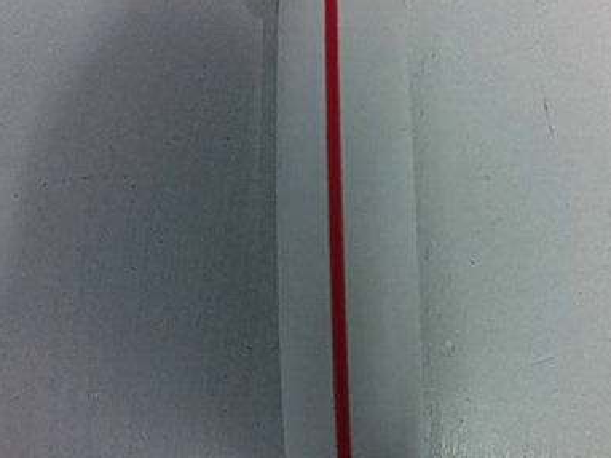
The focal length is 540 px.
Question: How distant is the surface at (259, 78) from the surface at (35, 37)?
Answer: Between the surface at (35, 37) and the surface at (259, 78), the distance is 5.8 cm.

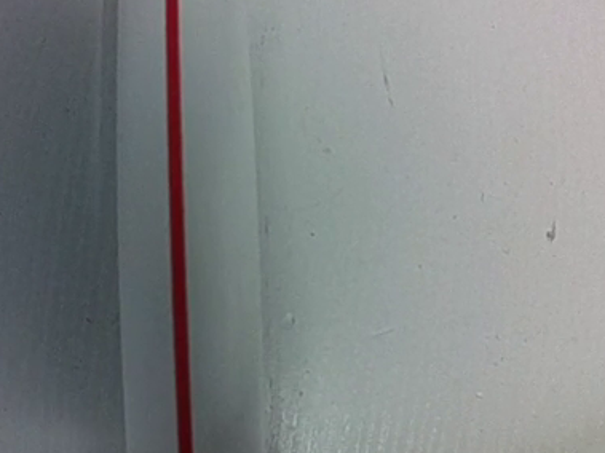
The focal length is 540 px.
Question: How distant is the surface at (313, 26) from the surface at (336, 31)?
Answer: Between the surface at (336, 31) and the surface at (313, 26), the distance is 0.6 cm.

